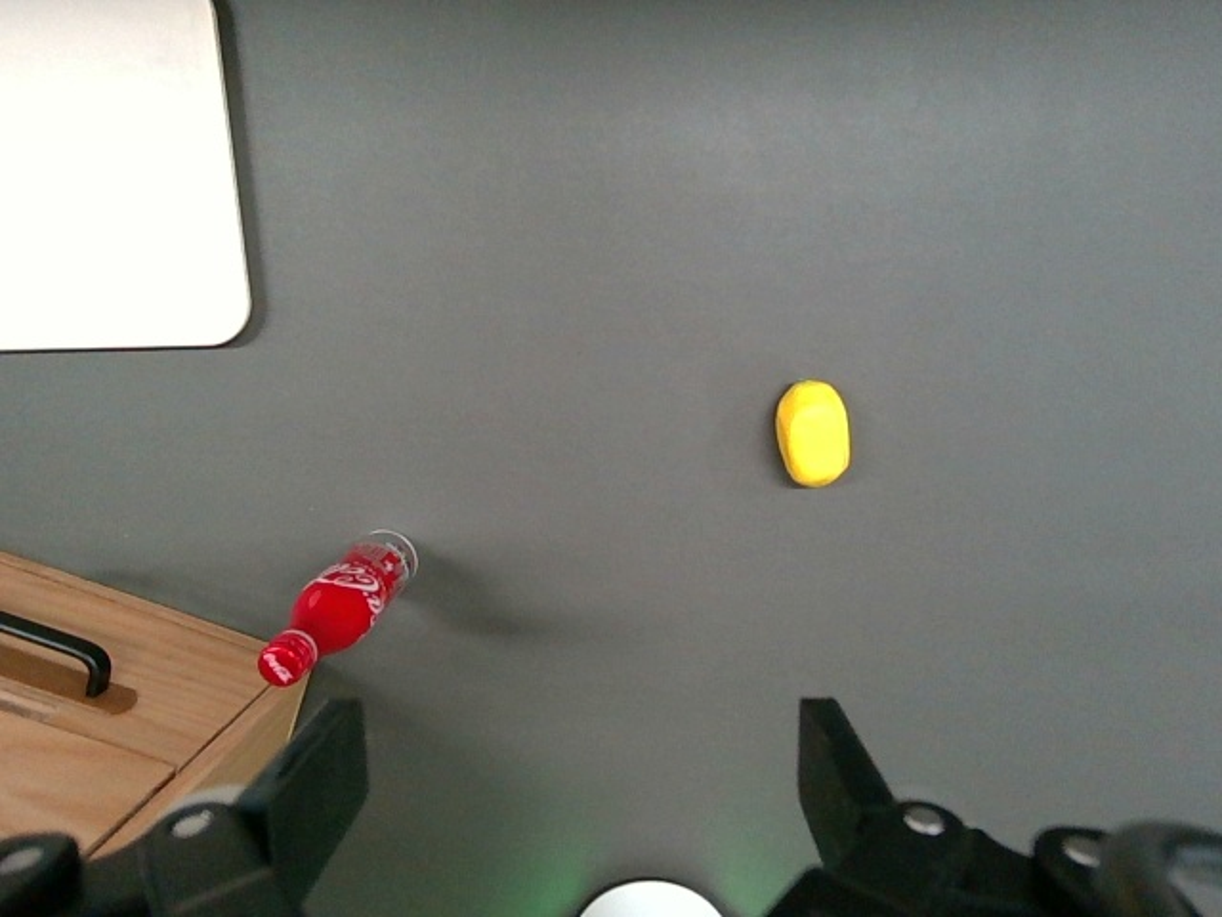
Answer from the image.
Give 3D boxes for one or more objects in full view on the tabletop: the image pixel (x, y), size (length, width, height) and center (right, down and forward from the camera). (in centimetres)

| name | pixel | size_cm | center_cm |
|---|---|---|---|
| red soda bottle | [346, 598] | [5.0, 4.1, 18.4] | [-18.3, 9.7, 52.3] |

